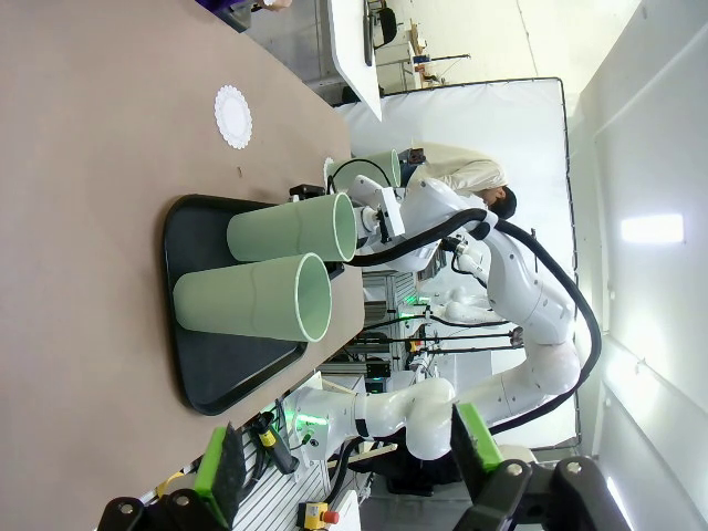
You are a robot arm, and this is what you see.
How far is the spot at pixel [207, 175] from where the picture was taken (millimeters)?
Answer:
490 millimeters.
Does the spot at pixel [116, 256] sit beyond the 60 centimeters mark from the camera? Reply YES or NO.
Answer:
NO.
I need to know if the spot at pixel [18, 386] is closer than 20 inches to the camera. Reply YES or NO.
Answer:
YES.
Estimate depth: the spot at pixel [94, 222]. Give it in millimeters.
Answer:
307 millimeters.
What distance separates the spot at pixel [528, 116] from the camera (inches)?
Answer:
116.4 inches.
